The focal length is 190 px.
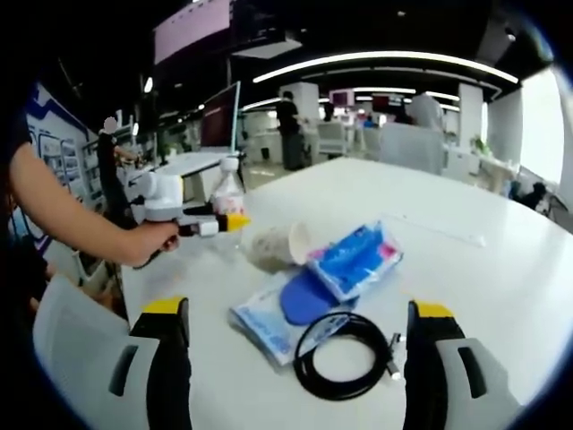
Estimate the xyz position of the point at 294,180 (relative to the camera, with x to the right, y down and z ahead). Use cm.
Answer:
(-0.4, -14.7, 73.6)

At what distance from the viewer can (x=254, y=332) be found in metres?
0.189

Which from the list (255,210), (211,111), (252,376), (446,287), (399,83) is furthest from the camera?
(399,83)

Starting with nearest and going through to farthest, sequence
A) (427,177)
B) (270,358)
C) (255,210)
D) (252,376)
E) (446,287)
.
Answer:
(252,376), (270,358), (446,287), (255,210), (427,177)

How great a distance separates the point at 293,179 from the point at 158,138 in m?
1.148

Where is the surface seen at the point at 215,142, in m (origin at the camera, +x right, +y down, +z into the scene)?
(-0.299, -0.282, 0.629)

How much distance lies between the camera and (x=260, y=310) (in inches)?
9.01

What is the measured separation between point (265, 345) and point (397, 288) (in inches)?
8.08

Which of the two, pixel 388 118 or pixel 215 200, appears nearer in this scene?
pixel 215 200

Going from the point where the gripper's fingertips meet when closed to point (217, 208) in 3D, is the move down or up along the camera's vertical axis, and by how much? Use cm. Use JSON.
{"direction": "up", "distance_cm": 7.3}

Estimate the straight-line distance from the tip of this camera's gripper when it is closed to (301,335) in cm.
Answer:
10.8

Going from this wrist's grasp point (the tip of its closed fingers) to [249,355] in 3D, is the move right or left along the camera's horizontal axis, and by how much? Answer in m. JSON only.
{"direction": "left", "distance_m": 0.066}

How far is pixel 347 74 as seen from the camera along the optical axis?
436.6 cm

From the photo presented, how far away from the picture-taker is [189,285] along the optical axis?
28.3 cm

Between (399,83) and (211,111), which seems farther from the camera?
(399,83)

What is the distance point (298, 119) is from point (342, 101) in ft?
3.005

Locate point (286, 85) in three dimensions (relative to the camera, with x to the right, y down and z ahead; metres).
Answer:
(-0.272, -3.988, 4.713)

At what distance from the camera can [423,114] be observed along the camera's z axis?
5.783 ft

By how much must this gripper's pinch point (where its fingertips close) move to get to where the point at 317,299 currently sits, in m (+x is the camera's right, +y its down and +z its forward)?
(0.019, 0.054, 0.110)

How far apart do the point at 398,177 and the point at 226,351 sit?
819 millimetres

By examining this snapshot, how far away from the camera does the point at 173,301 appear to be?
0.083 metres

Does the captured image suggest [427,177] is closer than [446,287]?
No

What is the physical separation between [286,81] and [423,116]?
4576 mm

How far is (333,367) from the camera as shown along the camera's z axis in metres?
0.160

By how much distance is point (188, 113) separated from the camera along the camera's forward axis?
4510mm

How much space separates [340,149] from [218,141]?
8.547 ft

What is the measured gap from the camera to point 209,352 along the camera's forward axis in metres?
0.178
